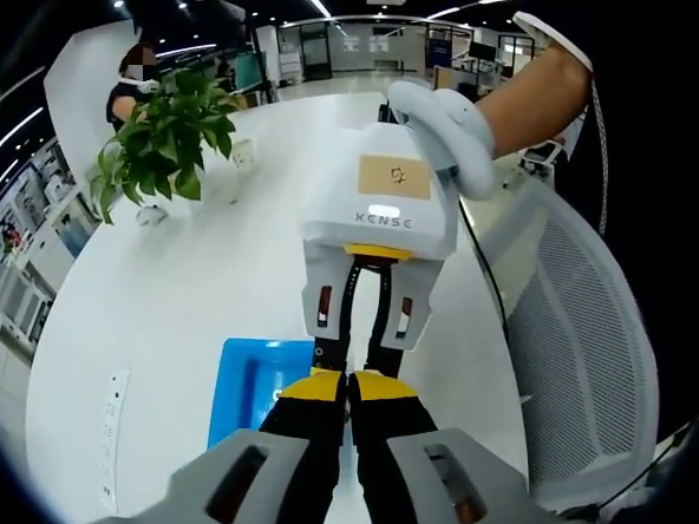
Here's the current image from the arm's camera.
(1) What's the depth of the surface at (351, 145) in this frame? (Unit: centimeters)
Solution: It's 8.7 cm away.
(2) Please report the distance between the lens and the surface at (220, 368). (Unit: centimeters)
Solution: 22.7 cm, roughly.
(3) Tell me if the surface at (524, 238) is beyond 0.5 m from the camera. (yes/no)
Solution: No
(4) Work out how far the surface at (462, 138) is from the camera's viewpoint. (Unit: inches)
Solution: The surface at (462, 138) sits about 3.0 in away.
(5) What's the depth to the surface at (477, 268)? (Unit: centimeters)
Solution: About 36.0 cm from the camera.
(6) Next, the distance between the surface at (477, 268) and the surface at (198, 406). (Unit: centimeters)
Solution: Roughly 45.1 cm in a straight line.
